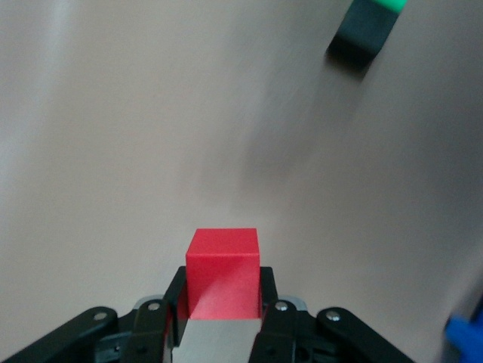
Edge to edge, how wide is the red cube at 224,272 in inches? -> 1.4 in
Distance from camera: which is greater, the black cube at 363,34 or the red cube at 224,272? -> the black cube
